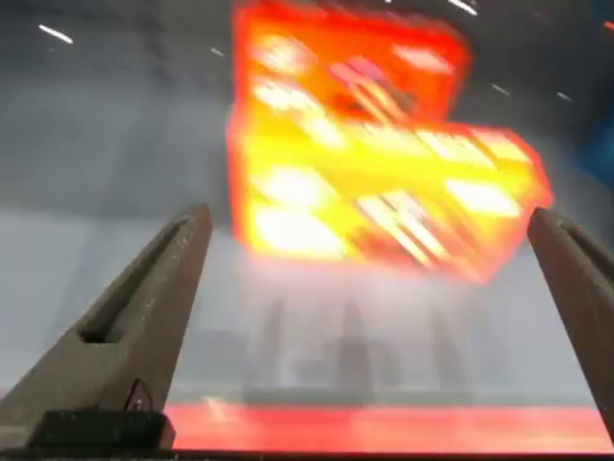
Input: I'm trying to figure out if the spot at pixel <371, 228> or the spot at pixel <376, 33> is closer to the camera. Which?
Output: the spot at pixel <371, 228>
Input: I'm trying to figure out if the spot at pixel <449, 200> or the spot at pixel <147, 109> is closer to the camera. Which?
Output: the spot at pixel <449, 200>
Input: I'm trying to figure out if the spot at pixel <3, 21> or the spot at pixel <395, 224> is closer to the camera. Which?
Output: the spot at pixel <395, 224>
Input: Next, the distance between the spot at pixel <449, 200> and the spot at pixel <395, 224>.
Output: 4.0 cm
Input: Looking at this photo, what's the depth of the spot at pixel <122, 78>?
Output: 42.1 cm
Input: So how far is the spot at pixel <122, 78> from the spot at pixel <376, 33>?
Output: 24.7 cm
